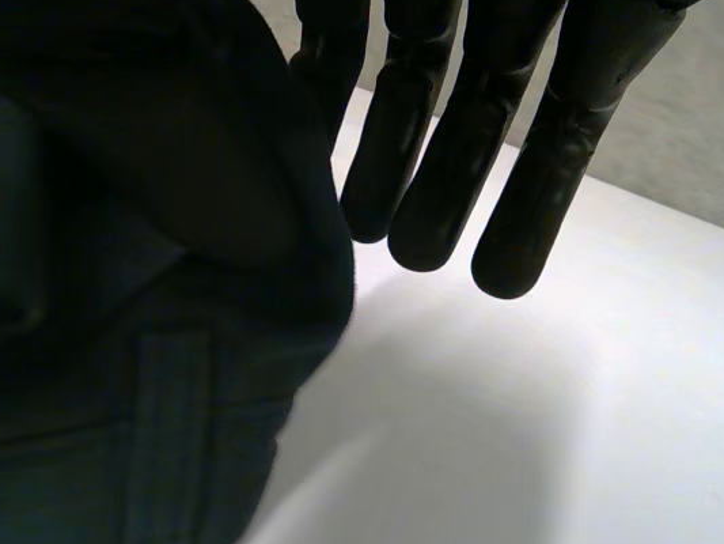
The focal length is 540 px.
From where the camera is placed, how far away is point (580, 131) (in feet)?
0.382

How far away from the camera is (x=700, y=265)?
0.394m

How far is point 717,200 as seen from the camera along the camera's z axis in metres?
0.503

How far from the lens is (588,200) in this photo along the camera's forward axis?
0.471 m

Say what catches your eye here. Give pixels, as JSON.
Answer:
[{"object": "shorts", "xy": [78, 411]}]

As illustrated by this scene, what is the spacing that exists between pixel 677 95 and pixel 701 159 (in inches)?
2.47

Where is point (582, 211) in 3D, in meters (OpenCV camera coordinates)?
(0.179, -0.049, 0.443)

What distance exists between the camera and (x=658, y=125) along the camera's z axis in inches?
20.11

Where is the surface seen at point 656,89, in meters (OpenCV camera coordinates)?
(0.271, -0.168, 0.502)

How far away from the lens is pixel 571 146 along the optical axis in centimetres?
11.6

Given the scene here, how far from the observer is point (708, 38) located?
47.2 cm

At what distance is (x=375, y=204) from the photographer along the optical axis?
0.440 ft
